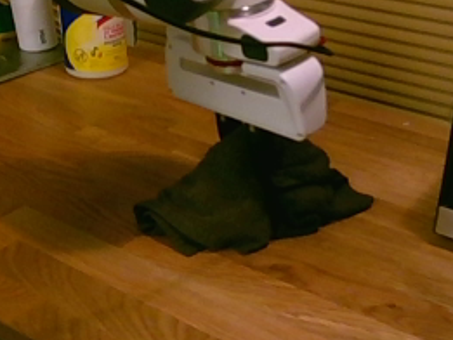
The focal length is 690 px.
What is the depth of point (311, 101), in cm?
63.5
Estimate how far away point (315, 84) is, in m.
0.63
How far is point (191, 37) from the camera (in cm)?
65.9
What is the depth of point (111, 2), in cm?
56.6
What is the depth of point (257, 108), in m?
0.67
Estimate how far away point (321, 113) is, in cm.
65.0
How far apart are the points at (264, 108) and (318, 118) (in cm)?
5.4
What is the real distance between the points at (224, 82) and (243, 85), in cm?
2.7
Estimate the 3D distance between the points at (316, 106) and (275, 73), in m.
0.05
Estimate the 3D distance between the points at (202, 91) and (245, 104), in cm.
6.4
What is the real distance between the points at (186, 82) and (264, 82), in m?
0.12
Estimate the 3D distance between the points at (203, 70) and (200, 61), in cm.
0.9
